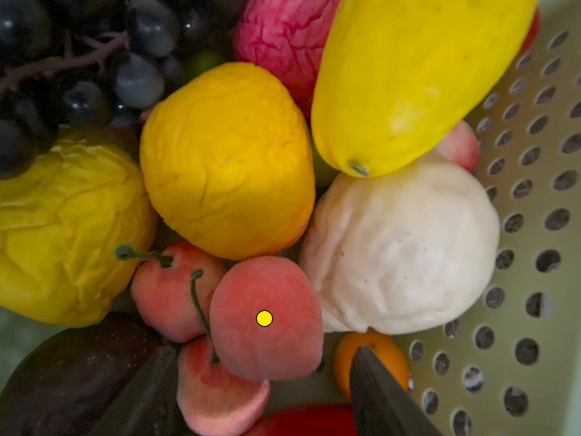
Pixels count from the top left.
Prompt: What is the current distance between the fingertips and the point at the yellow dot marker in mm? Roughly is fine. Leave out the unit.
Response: 16

